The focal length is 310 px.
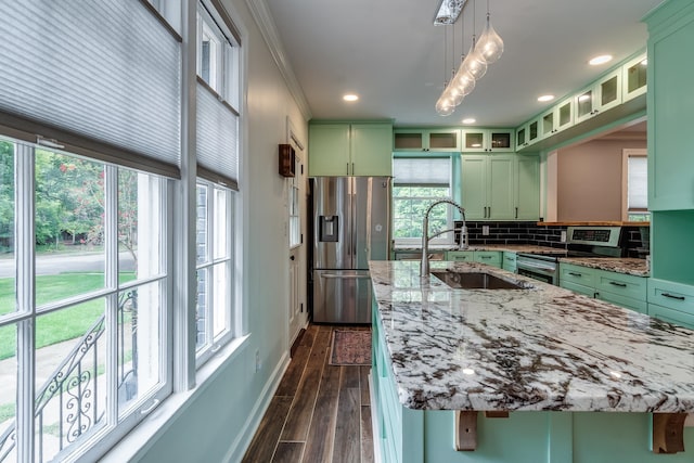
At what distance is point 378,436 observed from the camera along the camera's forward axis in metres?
1.63

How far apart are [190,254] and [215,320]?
522mm

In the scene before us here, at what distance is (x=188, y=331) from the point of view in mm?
1128

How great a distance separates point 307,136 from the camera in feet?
12.8

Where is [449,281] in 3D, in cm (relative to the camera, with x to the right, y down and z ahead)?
(67, 32, 201)

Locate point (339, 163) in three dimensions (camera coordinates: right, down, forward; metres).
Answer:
(-0.09, -0.87, 3.93)

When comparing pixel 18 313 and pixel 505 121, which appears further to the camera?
pixel 505 121

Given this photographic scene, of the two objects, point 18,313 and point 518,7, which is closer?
point 18,313

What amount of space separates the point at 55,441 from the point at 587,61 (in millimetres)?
3698

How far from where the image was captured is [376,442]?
5.44 ft

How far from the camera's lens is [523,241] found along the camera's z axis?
4.36 meters

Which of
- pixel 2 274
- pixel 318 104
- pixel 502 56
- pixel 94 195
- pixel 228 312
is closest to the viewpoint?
pixel 2 274

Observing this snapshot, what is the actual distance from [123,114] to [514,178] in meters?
4.42

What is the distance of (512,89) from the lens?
3.03 meters

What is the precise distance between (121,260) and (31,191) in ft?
1.07

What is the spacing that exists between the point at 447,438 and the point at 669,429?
451 mm

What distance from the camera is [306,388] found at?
2281 millimetres

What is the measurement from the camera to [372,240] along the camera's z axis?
371 centimetres

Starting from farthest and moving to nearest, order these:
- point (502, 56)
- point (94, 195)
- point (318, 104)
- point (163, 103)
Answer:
point (318, 104) > point (502, 56) > point (163, 103) > point (94, 195)

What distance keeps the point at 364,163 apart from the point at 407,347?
342cm

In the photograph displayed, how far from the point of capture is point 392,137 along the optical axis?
13.1 feet

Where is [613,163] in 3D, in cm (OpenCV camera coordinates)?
(352, -90, 409)

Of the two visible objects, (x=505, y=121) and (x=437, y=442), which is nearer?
(x=437, y=442)
